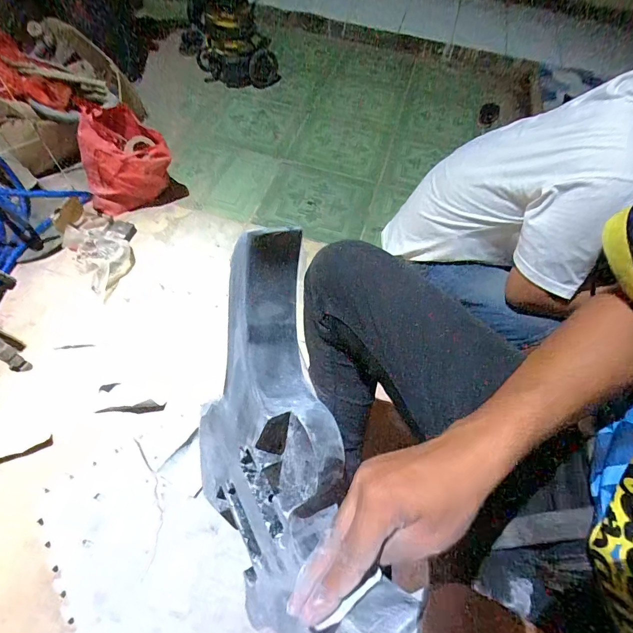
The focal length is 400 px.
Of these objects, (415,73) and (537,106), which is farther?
(537,106)

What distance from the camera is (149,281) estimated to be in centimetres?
120.3

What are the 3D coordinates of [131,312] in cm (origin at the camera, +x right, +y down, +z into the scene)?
(-53.3, -1.2, 114.0)

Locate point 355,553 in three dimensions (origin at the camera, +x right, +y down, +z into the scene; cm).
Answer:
(2.5, 15.6, 26.0)

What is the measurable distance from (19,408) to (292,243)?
101.4cm

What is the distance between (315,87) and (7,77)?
125.6cm

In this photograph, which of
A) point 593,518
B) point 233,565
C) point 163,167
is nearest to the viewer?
point 593,518

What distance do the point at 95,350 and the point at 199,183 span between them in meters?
0.701

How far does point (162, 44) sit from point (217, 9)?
0.350m

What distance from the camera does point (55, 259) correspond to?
1.201 meters

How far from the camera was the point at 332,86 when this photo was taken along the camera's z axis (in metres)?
1.750

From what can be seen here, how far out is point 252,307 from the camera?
0.899ft

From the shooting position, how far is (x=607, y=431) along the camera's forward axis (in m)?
0.372

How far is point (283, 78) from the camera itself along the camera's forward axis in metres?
2.070

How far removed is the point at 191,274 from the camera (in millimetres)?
1239

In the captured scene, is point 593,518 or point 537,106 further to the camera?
point 537,106

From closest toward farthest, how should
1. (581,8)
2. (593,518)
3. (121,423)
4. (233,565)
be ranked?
(593,518)
(233,565)
(121,423)
(581,8)

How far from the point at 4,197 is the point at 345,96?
1.341 m

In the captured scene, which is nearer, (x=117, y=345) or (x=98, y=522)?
(x=98, y=522)

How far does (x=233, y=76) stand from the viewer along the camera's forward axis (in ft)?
6.188

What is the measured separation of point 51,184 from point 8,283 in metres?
0.409

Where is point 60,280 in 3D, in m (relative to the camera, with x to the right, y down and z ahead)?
(-0.753, -0.105, 1.166)

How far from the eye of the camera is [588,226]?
2.094ft
